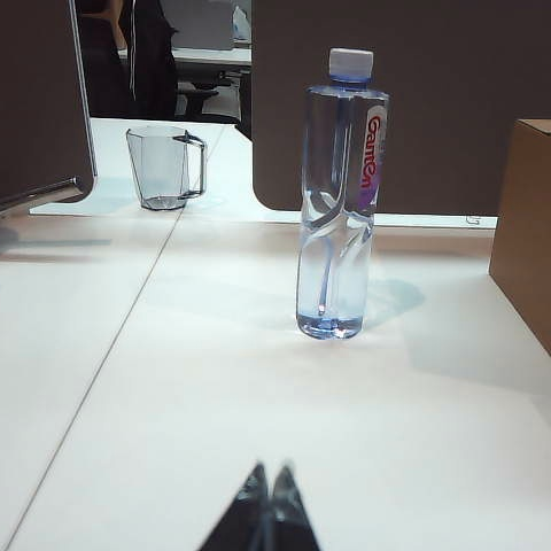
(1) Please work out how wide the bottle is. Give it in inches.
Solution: ~2.4 inches.
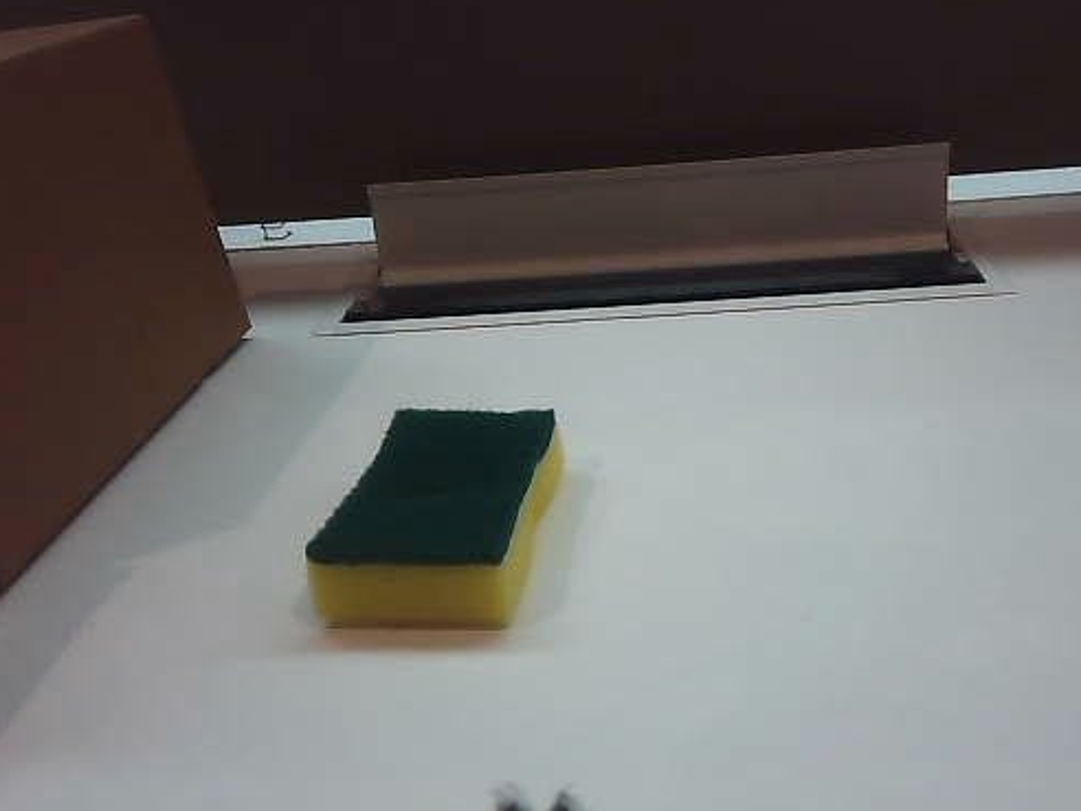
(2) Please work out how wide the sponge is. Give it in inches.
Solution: ~3.1 inches.
